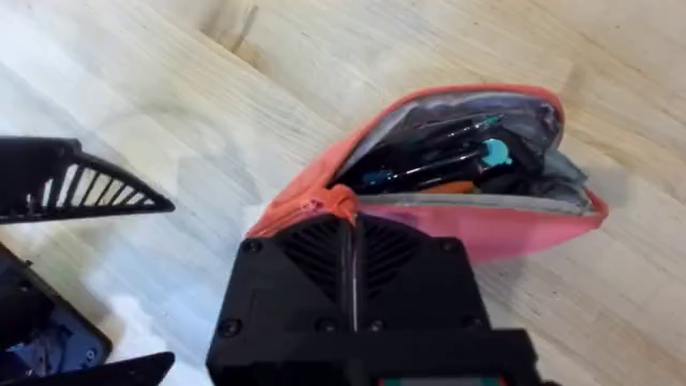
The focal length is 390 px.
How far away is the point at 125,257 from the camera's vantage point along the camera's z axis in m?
0.366

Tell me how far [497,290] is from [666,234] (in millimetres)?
123

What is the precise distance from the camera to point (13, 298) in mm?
353

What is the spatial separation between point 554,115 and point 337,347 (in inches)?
8.35

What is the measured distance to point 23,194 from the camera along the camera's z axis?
0.578 ft

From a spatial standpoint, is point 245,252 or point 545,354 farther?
point 545,354

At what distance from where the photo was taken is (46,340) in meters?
0.373

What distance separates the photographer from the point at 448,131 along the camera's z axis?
265 millimetres

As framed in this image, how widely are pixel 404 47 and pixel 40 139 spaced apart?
0.811 feet

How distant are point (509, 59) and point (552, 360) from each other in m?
0.230

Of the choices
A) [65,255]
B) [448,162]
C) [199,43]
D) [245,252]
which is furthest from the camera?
[65,255]

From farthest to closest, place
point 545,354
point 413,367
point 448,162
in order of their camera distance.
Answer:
point 545,354 > point 448,162 > point 413,367

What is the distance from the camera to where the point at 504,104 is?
0.796ft

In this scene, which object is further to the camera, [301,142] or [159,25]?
[159,25]

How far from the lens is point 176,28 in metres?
0.354

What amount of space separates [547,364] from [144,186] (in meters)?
0.305

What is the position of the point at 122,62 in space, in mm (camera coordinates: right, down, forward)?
(-210, -116, 365)

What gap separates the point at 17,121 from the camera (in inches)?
15.29

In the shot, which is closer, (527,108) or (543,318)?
(527,108)

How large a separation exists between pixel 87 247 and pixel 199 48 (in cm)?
21.7

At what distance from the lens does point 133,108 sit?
36.3 centimetres

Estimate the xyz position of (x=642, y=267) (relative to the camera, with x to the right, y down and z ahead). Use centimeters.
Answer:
(21.2, 5.8, 28.2)

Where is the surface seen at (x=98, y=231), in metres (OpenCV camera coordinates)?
(-0.237, 0.042, 0.372)
